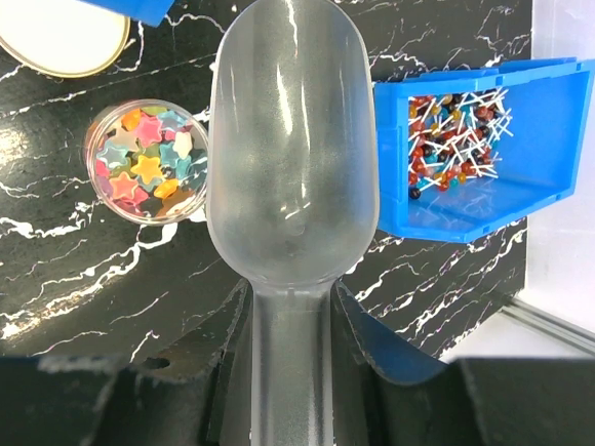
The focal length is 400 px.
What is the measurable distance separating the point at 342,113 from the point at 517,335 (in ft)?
2.38

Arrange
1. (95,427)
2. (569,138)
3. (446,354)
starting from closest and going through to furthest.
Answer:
(95,427) < (569,138) < (446,354)

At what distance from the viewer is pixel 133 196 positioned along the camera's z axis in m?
0.31

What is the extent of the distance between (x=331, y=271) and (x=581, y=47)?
0.56m

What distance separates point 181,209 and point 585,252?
60.1 centimetres

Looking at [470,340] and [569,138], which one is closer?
[569,138]

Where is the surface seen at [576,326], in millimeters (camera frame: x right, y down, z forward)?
(470, 175, 666)

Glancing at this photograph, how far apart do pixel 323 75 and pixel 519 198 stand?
425 millimetres

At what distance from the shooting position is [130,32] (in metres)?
0.29

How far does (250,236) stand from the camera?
0.12m

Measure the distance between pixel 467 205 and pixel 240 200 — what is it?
39.5cm

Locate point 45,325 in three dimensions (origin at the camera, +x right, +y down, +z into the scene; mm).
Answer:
(-200, 81, 313)

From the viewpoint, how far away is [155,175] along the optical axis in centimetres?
31.5

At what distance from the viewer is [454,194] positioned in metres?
0.49

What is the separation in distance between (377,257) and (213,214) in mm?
392

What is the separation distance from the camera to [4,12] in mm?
253

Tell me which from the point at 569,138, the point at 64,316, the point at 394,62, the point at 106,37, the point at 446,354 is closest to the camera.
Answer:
the point at 106,37

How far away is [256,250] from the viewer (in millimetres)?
119

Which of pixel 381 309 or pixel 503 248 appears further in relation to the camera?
pixel 503 248

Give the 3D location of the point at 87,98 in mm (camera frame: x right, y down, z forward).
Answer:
(-151, -89, 289)

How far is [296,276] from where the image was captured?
0.394 ft

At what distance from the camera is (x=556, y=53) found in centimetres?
52.5

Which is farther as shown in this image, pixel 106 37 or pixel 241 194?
pixel 106 37
